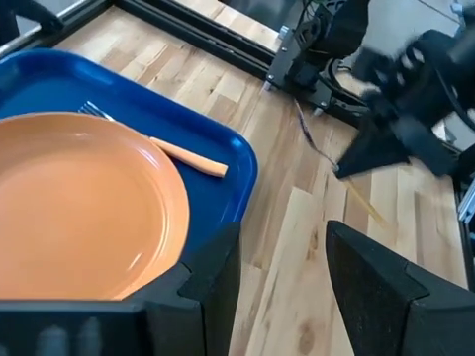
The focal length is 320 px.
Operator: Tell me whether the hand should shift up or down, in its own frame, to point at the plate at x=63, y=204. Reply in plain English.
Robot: In the gripper's own frame, the vertical direction toward the plate at x=63, y=204 is down.
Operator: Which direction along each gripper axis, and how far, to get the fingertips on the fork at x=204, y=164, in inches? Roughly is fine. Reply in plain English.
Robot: In the end effector's own frame, reaching the fork at x=204, y=164 takes a move of 3 in to the left, 3 in down and 13 in forward.
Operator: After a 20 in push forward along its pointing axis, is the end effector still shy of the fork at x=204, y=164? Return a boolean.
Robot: False
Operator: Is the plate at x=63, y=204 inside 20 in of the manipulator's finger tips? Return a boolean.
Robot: True
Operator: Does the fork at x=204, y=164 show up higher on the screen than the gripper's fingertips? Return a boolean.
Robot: True.
